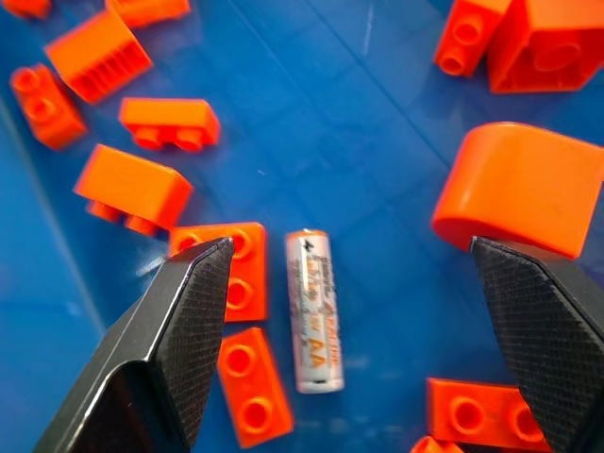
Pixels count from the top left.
> What's the z-distance of the spot at pixel (x=105, y=84) from the camera?
1. 0.80 m
2. 0.47 m
3. 0.27 m
4. 0.16 m
4.
> Does the spot at pixel (x=61, y=233) sit beyond the 0.3 m mark from the camera?
1. Yes
2. No
2.
> From this vantage point, how far off is the spot at pixel (x=209, y=357)?
1. 0.14 m
2. 0.08 m
3. 0.02 m
4. 0.04 m
2.
